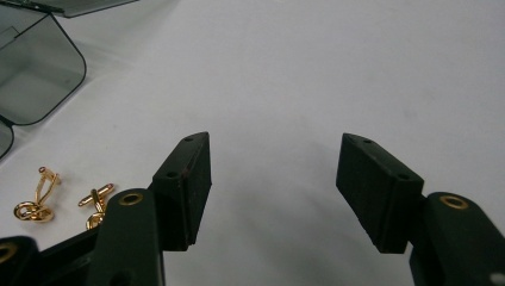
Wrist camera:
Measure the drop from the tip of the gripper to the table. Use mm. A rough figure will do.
19 millimetres.
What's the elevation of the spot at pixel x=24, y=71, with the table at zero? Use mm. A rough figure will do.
0 millimetres.
